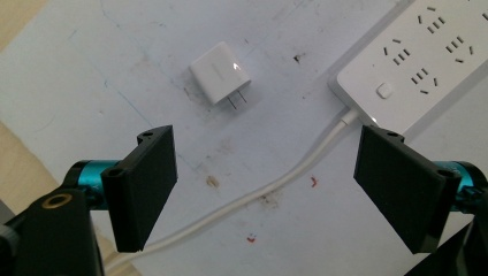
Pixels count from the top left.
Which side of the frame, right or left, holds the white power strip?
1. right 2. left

1

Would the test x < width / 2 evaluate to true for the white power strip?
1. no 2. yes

1

